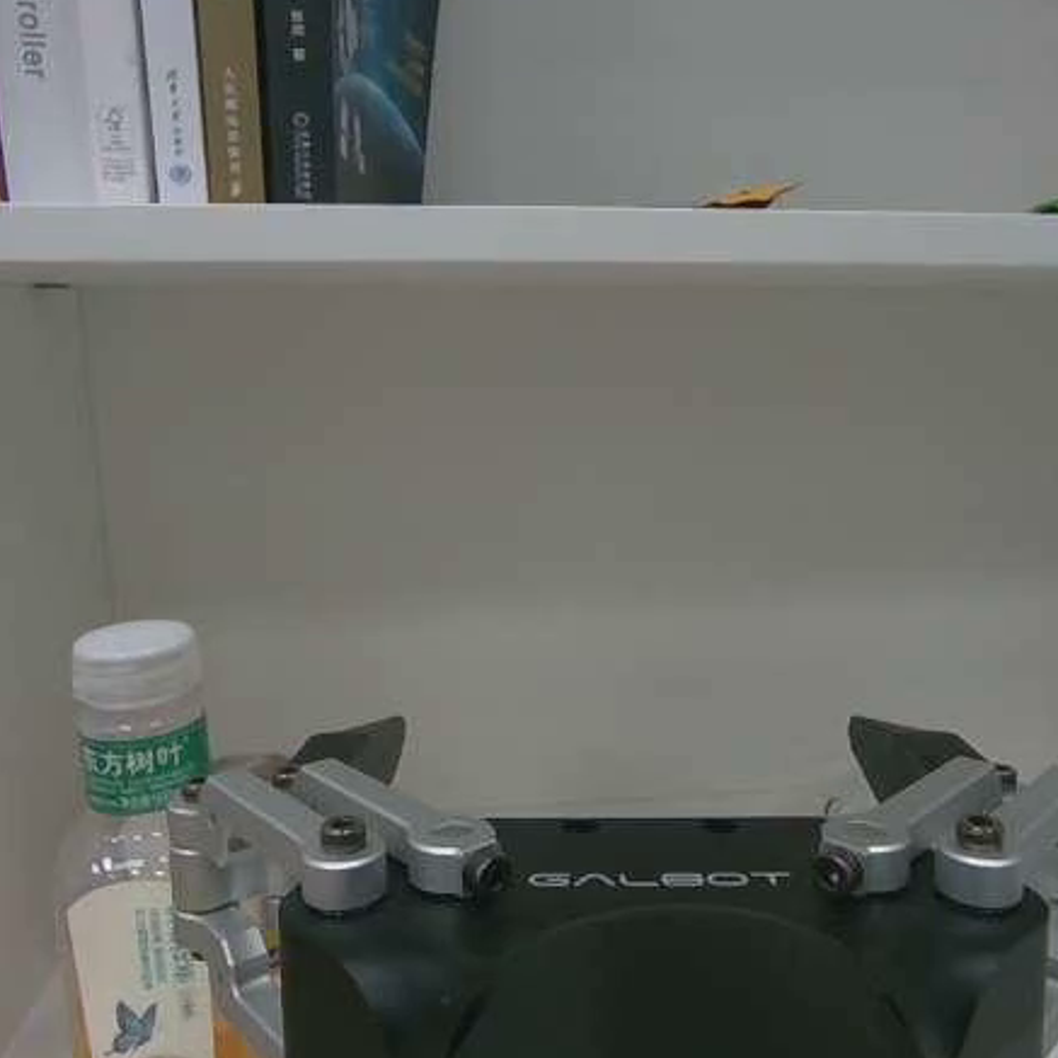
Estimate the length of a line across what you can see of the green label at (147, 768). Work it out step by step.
Physical span ≈ 2.4 cm
Edges: (142, 739), (154, 809)
Apparent span = √((154 − 142)² + (809 − 739)²) = 71 px
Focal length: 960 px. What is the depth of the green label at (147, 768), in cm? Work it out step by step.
Distance from the camera = focal length × physical span ÷ apparent span = 960 × 2.4 ÷ 71 = 32.5 cm
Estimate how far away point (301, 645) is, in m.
0.57
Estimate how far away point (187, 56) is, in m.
0.34
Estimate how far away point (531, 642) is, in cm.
58.9
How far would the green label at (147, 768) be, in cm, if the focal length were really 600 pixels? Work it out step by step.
Distance from the camera = focal length × physical span ÷ apparent span = 600 × 2.4 ÷ 71 = 20.3 cm
